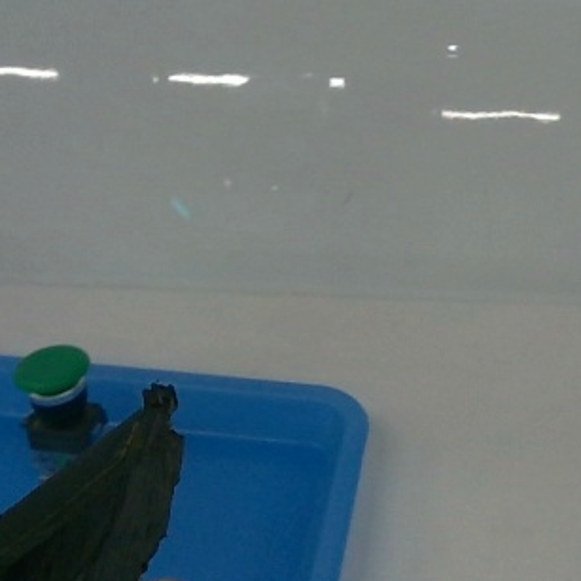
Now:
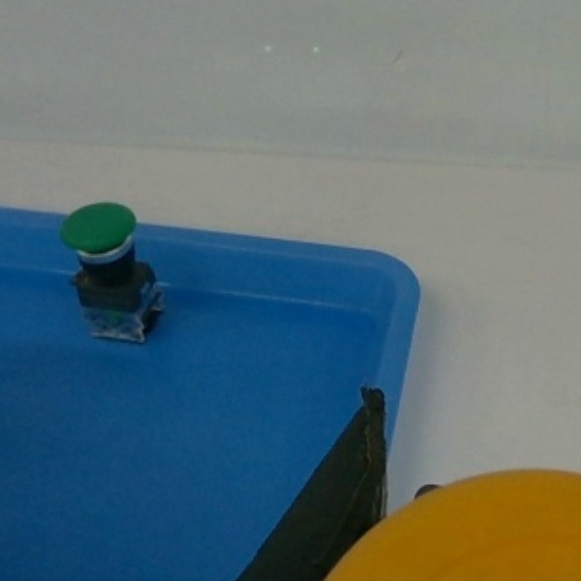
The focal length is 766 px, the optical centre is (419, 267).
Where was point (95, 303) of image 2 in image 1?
[45, 446]
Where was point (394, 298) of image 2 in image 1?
[343, 432]
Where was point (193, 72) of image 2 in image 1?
[152, 215]
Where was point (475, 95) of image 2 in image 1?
[422, 232]
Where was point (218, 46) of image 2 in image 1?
[176, 191]
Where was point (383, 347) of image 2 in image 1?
[332, 482]
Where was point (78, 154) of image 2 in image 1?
[35, 295]
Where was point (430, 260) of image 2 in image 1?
[380, 392]
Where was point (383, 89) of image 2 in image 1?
[334, 228]
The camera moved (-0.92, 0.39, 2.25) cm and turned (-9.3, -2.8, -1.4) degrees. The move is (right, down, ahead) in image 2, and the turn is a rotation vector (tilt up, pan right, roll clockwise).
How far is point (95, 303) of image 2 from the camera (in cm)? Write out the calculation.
In image 1: (45, 446)
Lens distortion: small
Without the rotation = (45, 446) rotated by (9.3, 2.8, 1.4) degrees = (96, 308)
Parallax in y = 308 - 303 = 5 px, too small to triangulate
Depth: about 41.4 cm
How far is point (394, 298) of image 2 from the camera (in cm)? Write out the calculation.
In image 1: (343, 432)
Lens distortion: small
Without the rotation = (343, 432) rotated by (9.3, 2.8, 1.4) degrees = (380, 303)
Parallax in x = 380 - 394 = -14 px
Pixels from centre = 380 - 419 = -39 px
Depth = (focal length * move right - pixels from centre * move ahead) / parallax = (766 * (-0.92) - (-39) * 2.25) / (-14) = (-704.72 - (-87.75)) / (-14) = -616.97 / (-14) = 44.1 cm
